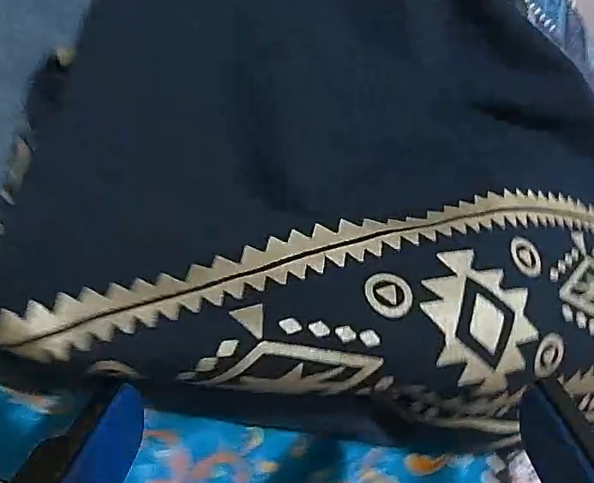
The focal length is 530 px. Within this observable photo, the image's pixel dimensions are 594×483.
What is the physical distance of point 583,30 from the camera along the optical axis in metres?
0.579

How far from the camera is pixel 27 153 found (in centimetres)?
12.4

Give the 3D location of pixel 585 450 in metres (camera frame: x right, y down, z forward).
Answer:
(0.049, 0.036, 0.075)

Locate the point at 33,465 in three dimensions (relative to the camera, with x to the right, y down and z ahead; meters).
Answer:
(-0.044, 0.036, 0.073)

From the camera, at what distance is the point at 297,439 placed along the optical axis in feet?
0.477

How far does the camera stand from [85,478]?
3.08 inches

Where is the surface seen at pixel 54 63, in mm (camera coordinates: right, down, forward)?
(-70, -50, 133)

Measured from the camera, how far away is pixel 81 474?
77 millimetres

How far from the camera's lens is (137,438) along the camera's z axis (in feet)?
0.334

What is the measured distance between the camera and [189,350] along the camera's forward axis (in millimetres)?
104

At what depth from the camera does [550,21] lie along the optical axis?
517mm

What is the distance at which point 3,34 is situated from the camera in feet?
0.399
